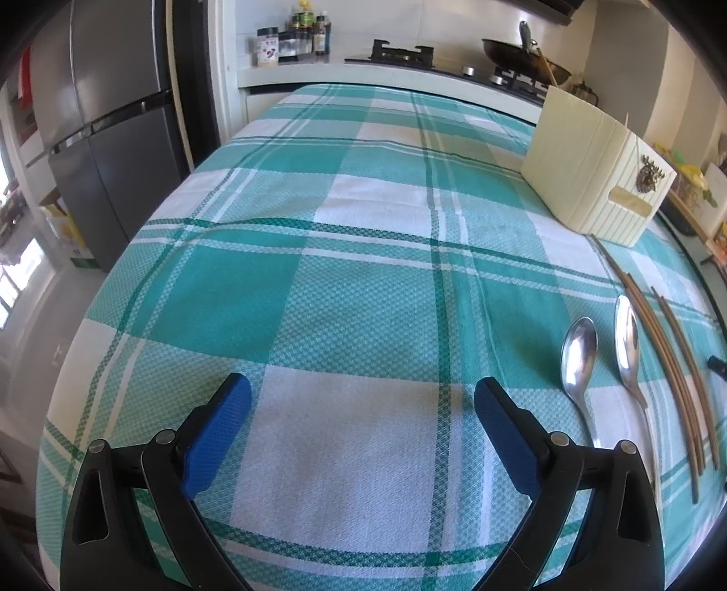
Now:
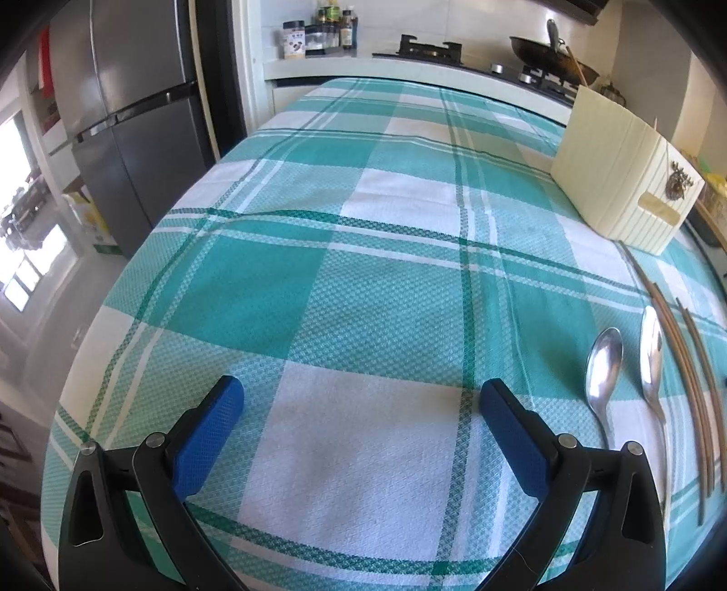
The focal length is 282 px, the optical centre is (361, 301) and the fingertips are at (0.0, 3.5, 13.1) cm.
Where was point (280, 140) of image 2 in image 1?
[253, 149]
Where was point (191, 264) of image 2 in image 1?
[171, 274]
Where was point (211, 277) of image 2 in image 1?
[191, 287]
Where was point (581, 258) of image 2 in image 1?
[552, 253]
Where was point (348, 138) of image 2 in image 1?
[320, 145]
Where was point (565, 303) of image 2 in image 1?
[538, 297]
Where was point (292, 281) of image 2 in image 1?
[270, 287]
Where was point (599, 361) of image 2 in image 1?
[574, 351]
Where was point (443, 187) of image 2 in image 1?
[414, 190]
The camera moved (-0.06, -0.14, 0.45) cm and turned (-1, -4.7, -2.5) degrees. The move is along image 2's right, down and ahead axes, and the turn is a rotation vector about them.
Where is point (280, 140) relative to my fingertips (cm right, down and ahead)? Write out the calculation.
In image 1: (253, 149)
Lens distortion: too large to triangulate
Depth by eye ≈ 26.0 cm
Right of the camera ≈ -8.8 cm
Down from the camera ≈ -17.4 cm
From the fingertips = (right, down, depth) − fingertips = (-8.8, -17.4, 26.0) − (0.0, 3.5, 13.1) = (-8.8, -20.9, 12.9) cm
Between the fingers? no
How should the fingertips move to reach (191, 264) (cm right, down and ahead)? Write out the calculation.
In image 1: (171, 274)
Lens distortion: too large to triangulate
Depth by eye ≈ 15.1 cm
Right of the camera ≈ -10.5 cm
Down from the camera ≈ -2.3 cm
From the fingertips = (right, down, depth) − fingertips = (-10.5, -2.3, 15.1) − (0.0, 3.5, 13.1) = (-10.5, -5.8, 2.0) cm
Between the fingers? no
